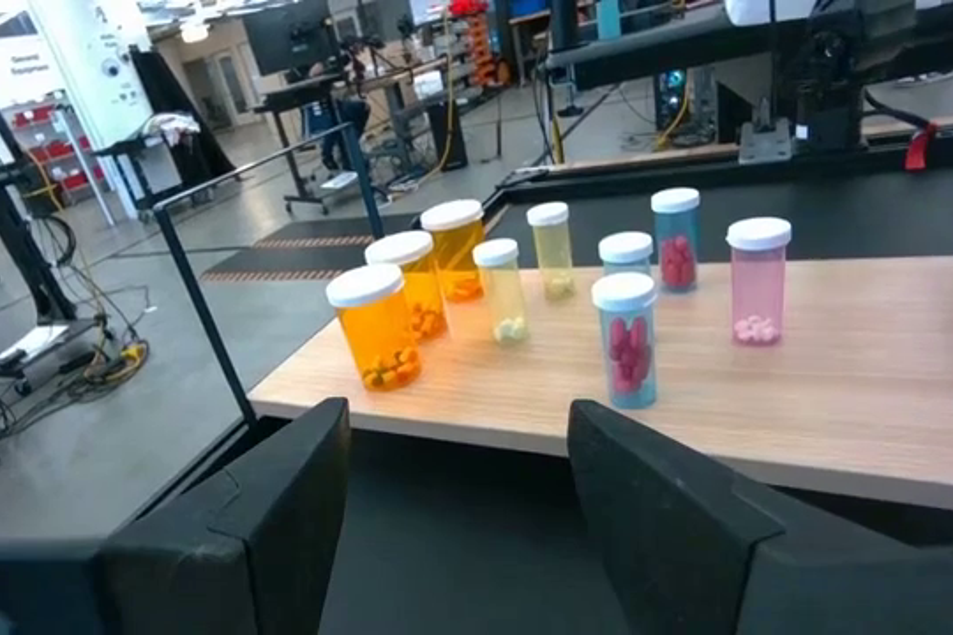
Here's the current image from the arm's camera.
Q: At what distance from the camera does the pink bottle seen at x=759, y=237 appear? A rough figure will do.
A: 27 cm
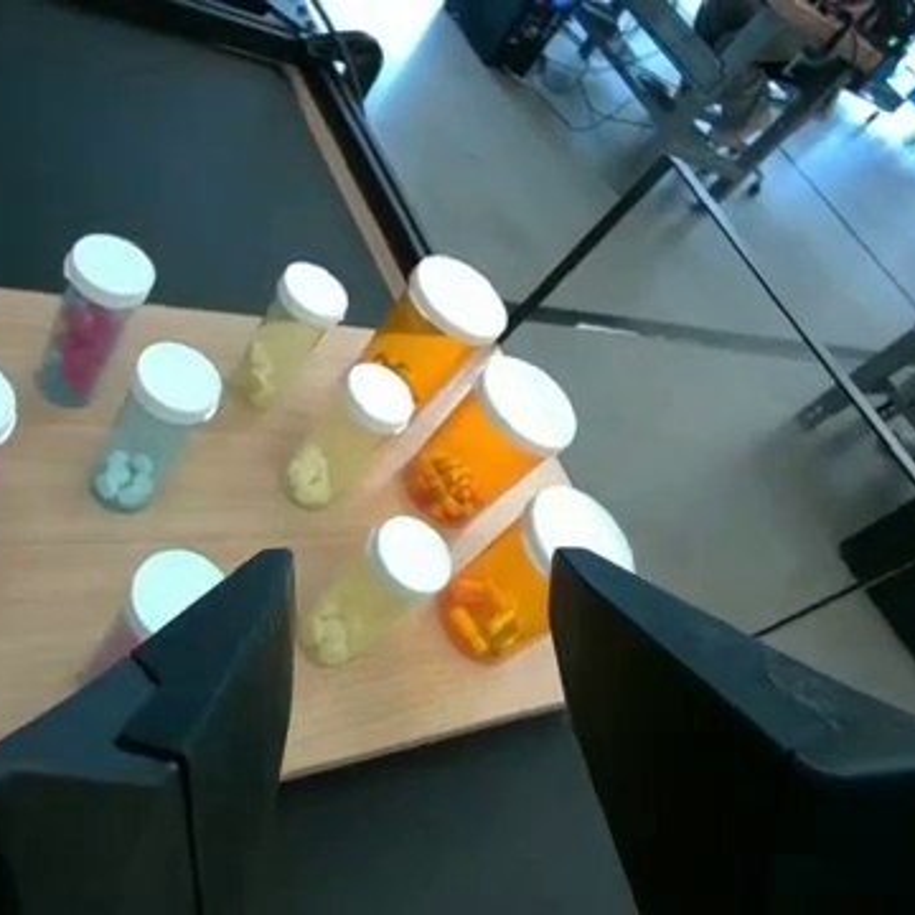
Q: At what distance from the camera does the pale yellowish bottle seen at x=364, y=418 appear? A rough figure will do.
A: 29 cm
